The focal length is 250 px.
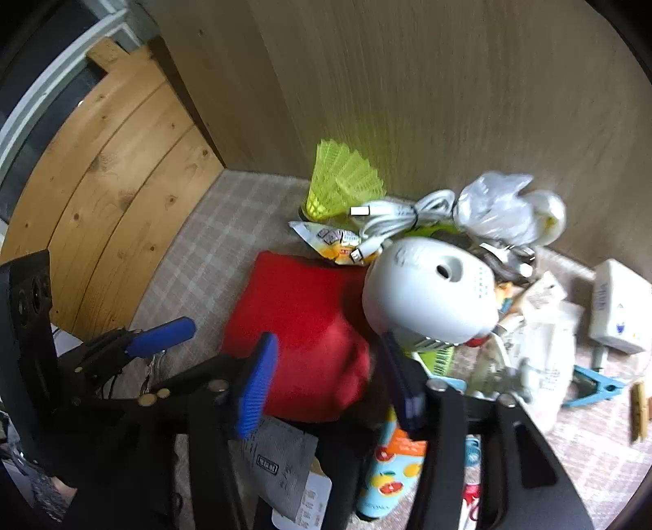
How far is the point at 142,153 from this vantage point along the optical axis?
24.4cm

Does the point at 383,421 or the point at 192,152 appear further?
the point at 192,152

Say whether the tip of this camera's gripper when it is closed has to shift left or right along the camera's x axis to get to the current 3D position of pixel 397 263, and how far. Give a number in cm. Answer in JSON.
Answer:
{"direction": "right", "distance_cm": 2.8}

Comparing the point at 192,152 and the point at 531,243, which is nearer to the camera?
the point at 531,243

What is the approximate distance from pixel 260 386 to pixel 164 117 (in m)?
0.369

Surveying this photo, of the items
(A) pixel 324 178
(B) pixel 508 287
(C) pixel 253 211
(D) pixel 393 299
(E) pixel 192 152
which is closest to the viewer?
(D) pixel 393 299

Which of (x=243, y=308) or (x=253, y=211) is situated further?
(x=253, y=211)

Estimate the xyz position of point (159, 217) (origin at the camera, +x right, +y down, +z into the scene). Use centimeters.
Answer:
(-24.1, -7.8, 29.3)

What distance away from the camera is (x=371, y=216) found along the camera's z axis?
150 millimetres

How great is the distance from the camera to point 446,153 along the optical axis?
0.134m

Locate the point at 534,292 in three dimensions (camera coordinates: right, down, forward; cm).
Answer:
(12.8, 1.3, 11.6)

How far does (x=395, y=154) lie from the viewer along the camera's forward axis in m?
0.157

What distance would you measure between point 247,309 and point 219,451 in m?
0.105

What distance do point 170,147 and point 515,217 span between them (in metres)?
0.396

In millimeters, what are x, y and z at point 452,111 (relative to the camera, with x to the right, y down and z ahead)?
(72, -93, 109)

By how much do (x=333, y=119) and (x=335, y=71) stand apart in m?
0.042

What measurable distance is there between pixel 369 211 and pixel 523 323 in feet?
0.387

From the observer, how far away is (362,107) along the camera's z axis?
140 mm

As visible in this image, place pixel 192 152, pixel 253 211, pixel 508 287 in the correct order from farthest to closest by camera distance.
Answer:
pixel 192 152
pixel 253 211
pixel 508 287

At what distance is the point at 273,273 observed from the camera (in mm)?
159

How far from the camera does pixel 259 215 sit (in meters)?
0.242

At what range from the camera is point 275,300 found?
14.5 cm

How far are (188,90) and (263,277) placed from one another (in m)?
0.285

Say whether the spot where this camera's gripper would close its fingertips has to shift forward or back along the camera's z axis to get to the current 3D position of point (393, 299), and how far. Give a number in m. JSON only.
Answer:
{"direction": "back", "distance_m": 0.032}

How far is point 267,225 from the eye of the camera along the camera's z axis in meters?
0.231

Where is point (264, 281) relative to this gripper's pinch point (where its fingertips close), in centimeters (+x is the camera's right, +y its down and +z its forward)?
(-4.2, -3.1, 2.8)

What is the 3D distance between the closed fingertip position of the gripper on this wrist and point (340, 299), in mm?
23
